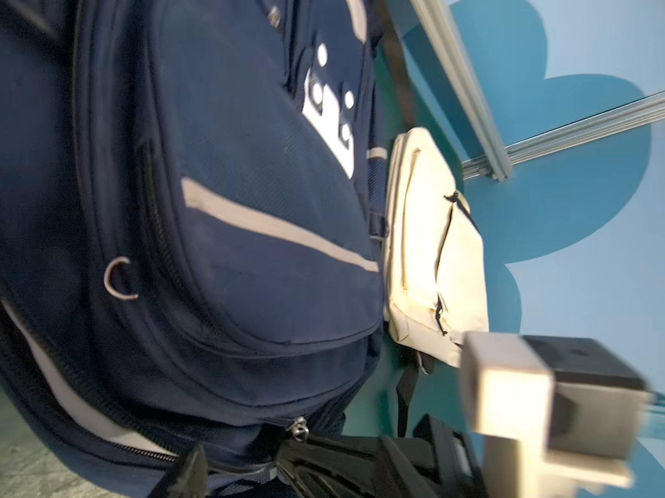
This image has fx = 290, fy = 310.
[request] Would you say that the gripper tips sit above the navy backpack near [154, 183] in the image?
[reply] No.
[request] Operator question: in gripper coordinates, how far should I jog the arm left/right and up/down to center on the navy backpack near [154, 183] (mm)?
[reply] Left by 49 millimeters, up by 66 millimeters.
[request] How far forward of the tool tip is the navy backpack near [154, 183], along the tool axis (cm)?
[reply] 4.1 centimeters.
